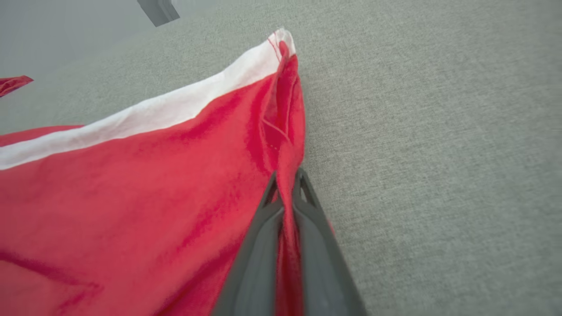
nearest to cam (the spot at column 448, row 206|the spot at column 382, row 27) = the spot at column 448, row 206
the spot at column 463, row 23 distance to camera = 6.4 inches
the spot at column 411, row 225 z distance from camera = 4.1 inches
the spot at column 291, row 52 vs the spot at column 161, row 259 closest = the spot at column 161, row 259
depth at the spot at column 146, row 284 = 4.1 inches
